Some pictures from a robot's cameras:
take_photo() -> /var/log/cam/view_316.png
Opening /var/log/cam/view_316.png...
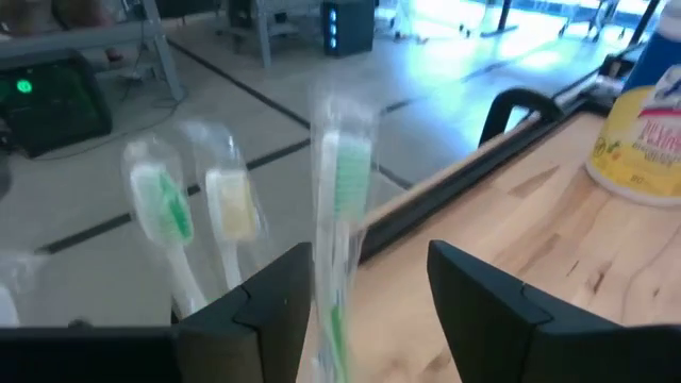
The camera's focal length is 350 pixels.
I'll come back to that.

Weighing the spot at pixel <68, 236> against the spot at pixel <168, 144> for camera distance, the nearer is the spot at pixel <68, 236>.
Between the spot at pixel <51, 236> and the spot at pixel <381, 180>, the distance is 1.63m.
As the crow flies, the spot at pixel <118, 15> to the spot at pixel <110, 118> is 0.80m.
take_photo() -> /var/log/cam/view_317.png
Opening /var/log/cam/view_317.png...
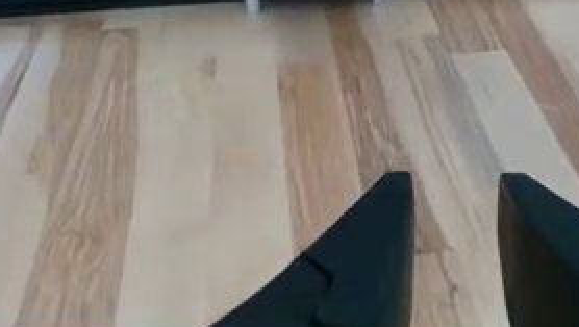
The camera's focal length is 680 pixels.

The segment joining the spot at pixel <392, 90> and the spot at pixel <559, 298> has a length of 0.40m.
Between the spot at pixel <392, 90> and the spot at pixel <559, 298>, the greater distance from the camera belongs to the spot at pixel <392, 90>.
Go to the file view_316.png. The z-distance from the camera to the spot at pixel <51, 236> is 1.61m.
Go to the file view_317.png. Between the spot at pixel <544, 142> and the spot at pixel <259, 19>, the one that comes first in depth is the spot at pixel <544, 142>.
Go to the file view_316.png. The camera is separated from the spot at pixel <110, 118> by 2.44m.
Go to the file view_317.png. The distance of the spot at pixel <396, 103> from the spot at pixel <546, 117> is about 0.10m.
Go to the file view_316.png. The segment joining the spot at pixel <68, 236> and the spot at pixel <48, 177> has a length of 0.65m.
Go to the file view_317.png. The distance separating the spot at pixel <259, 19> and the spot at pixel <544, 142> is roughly 0.25m.
